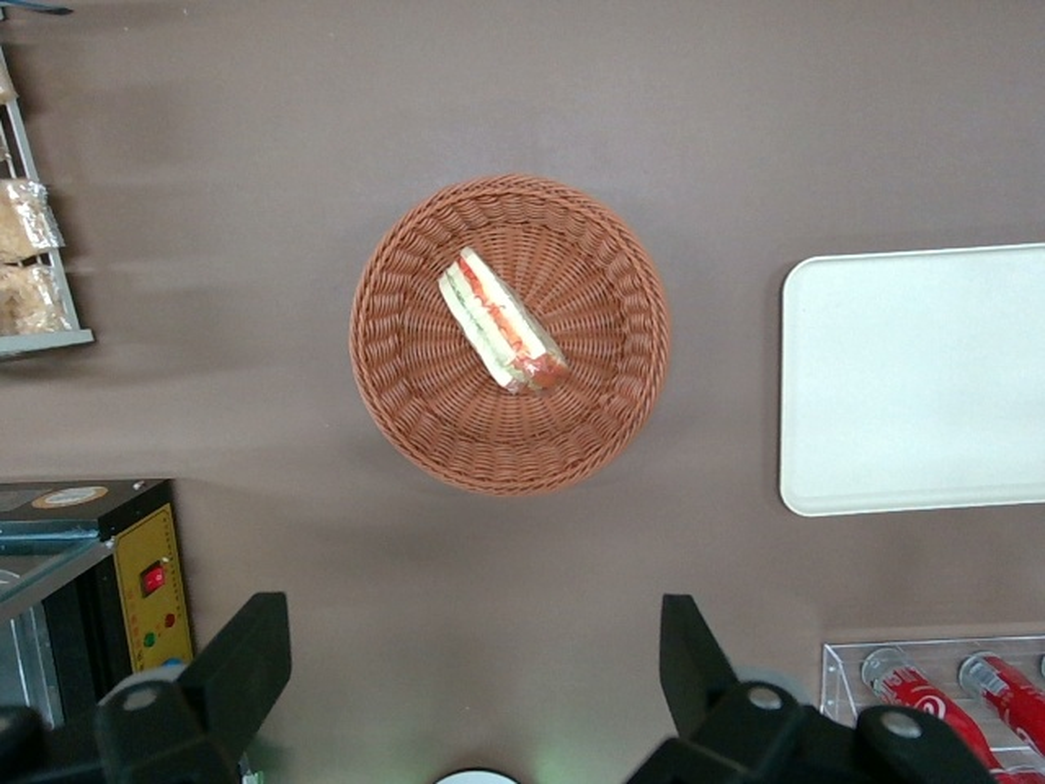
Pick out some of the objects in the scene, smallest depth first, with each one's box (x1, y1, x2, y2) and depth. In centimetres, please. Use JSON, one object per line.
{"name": "wrapped sandwich", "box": [439, 247, 568, 392], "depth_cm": 51.7}
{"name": "black and yellow machine", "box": [0, 480, 193, 727], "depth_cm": 54.8}
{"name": "clear plastic food package", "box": [0, 265, 72, 336], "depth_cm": 59.2}
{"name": "brown wicker basket", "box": [349, 175, 669, 495], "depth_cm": 60.6}
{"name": "white rectangular tray", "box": [780, 243, 1045, 516], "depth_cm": 63.9}

